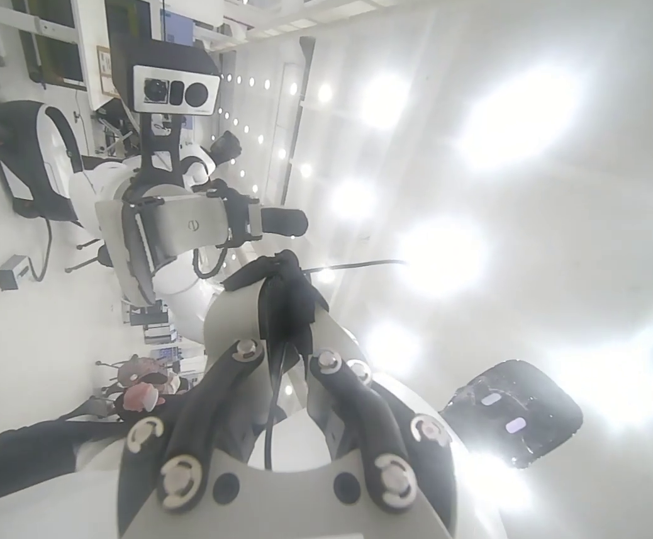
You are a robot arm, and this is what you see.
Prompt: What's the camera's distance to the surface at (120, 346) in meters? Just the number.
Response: 3.71

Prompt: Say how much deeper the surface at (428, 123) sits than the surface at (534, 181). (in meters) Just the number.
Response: 0.76

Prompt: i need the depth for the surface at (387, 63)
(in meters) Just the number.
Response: 4.54

